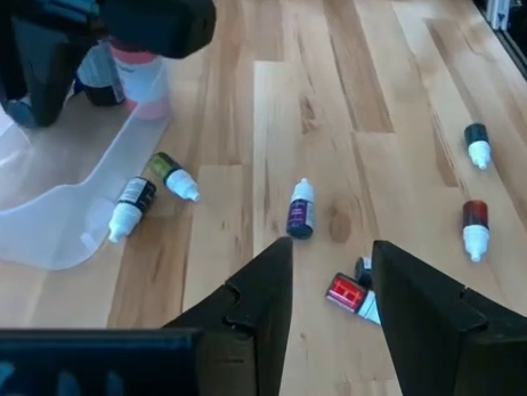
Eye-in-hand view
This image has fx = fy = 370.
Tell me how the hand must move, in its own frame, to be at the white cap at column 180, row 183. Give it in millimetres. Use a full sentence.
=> The hand-frame displacement from the fingertips to the white cap at column 180, row 183 is 108 millimeters to the left, 34 millimeters down and 175 millimeters forward.
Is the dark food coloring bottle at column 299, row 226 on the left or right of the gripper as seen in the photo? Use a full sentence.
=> In this image, the dark food coloring bottle at column 299, row 226 sits on the gripper's left.
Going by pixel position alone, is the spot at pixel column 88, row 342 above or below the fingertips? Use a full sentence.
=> The spot at pixel column 88, row 342 appears below the fingertips in the picture.
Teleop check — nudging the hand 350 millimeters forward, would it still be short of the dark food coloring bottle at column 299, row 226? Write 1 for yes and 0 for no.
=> 0
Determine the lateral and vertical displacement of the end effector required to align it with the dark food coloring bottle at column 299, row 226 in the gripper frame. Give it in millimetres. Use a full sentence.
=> To line the gripper up with the dark food coloring bottle at column 299, row 226 in its own frame, it should move 16 millimeters to the left and 61 millimeters down.
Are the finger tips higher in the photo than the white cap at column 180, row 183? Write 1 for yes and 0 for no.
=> 0.
